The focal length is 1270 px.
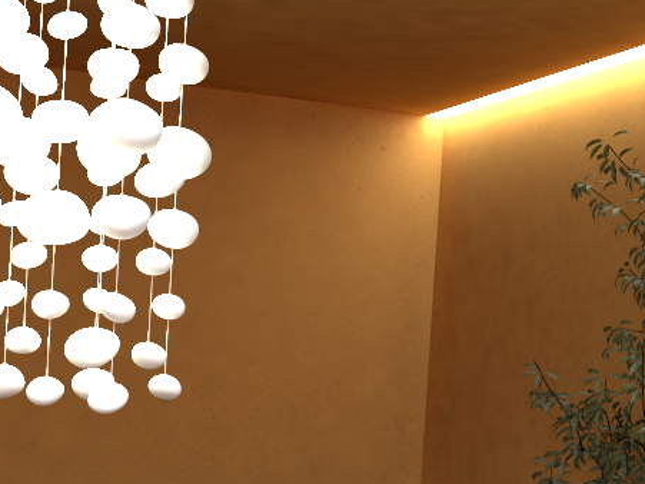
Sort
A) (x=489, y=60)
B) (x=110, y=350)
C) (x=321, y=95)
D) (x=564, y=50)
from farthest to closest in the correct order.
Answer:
(x=321, y=95) > (x=489, y=60) > (x=564, y=50) > (x=110, y=350)

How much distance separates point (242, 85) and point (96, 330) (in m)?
4.81

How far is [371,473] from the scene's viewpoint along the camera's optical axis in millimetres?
8125

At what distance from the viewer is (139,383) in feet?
25.4

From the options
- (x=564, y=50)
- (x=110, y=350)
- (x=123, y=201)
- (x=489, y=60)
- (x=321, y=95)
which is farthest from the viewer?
(x=321, y=95)

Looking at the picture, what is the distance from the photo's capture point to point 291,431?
798 cm

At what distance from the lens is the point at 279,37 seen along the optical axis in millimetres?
6219

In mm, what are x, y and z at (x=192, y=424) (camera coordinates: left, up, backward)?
(792, -1116, -7811)

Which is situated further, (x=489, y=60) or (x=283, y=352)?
(x=283, y=352)

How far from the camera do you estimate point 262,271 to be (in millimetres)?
7958

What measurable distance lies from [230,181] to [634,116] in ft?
9.32

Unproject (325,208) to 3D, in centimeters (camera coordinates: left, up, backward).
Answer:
(-2, 21, -808)

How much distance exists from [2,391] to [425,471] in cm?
537

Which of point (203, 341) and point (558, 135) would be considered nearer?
point (558, 135)

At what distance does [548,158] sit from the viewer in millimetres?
6795

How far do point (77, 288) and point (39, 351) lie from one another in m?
0.43

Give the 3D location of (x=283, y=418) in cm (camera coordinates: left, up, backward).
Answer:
(24, -111, -797)

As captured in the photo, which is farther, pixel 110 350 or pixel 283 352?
pixel 283 352

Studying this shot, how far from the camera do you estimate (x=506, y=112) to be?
7369 millimetres

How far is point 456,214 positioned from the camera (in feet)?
26.2

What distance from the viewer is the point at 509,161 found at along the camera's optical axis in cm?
728

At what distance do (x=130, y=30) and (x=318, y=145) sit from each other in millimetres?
5406

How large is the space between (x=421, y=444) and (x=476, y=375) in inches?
37.6
